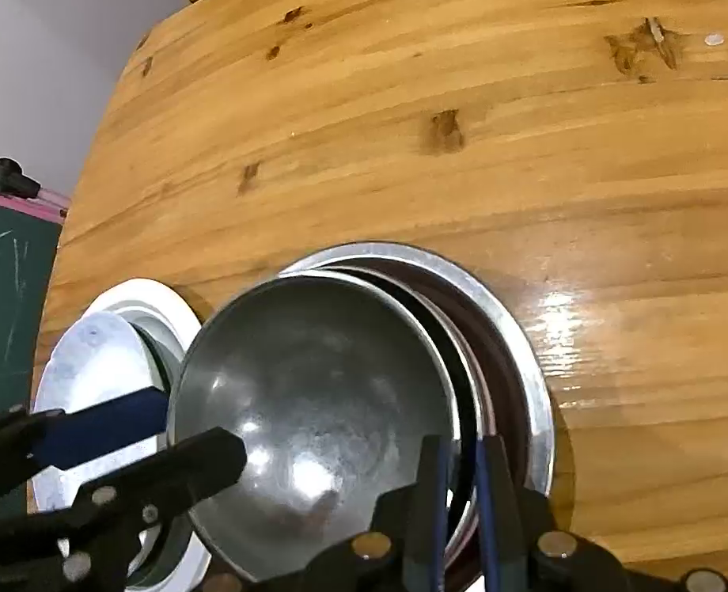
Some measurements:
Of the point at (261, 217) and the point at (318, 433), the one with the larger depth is the point at (261, 217).
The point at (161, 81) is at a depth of 457 millimeters.
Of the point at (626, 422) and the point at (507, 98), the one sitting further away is the point at (507, 98).
